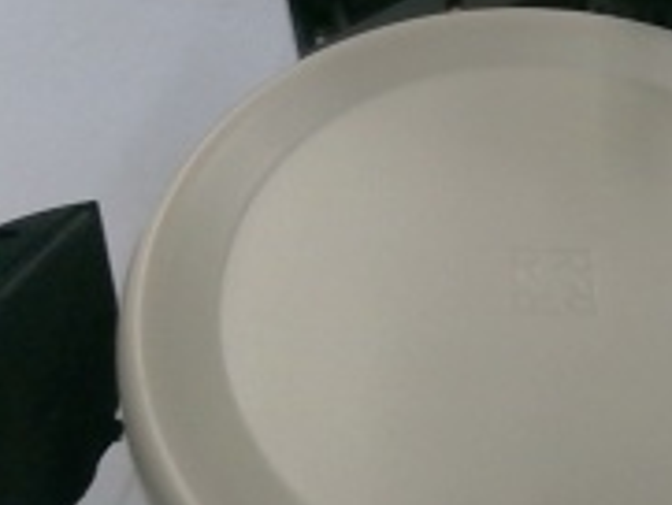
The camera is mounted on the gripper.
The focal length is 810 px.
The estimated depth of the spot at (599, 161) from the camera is 8.5 cm.
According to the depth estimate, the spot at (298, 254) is 8.5 cm from the camera.
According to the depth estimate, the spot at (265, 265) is 8.5 cm from the camera.
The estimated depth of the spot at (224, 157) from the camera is 9.3 cm.
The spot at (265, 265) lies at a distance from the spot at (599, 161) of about 3.7 cm.
